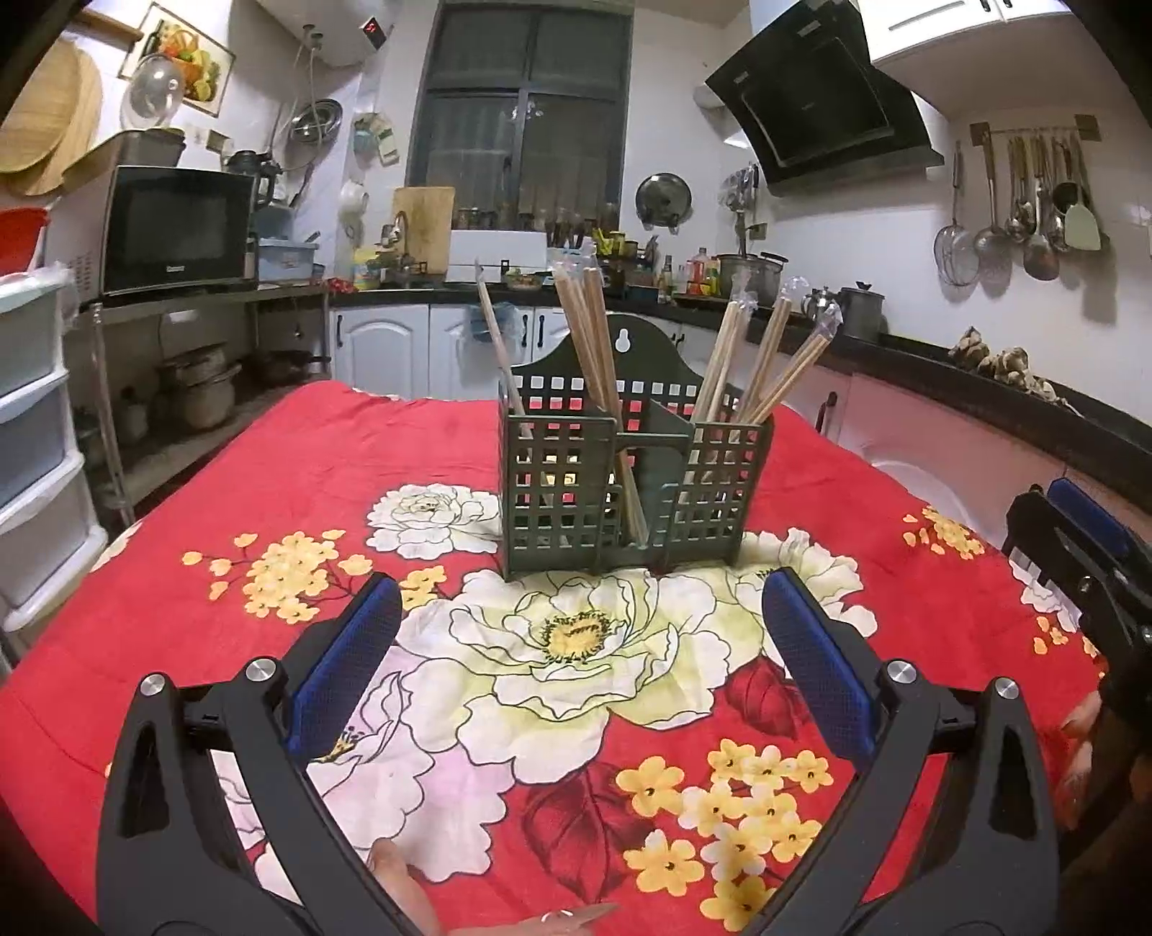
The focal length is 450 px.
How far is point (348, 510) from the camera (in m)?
0.32
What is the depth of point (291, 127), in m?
1.24
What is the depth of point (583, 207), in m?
2.08
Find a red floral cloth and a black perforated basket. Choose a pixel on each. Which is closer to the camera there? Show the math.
Red floral cloth: at (574, 839), depth ≈ 11.6 cm
Black perforated basket: at (698, 476), depth ≈ 27.8 cm
Depths: 11.6 < 27.8
Closer to the camera: red floral cloth
